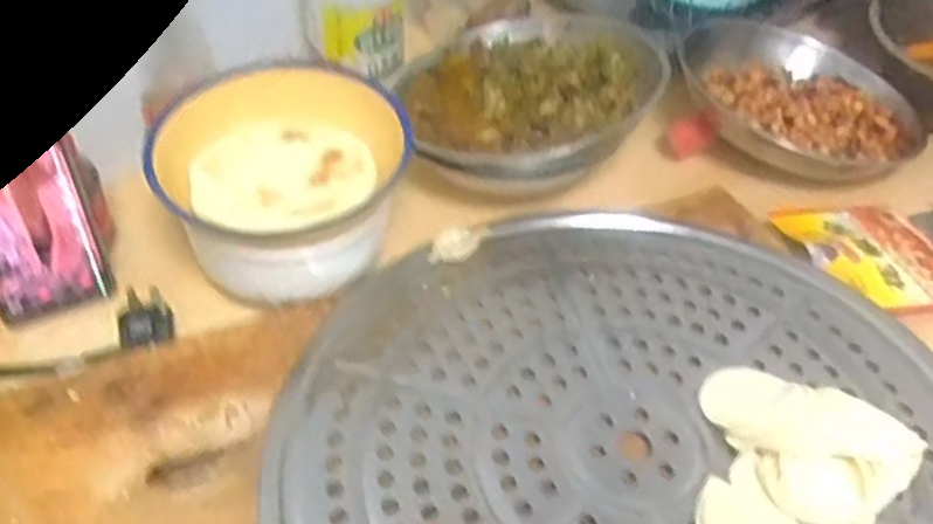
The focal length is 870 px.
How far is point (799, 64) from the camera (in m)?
0.735
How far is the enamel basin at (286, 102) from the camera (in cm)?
60.6
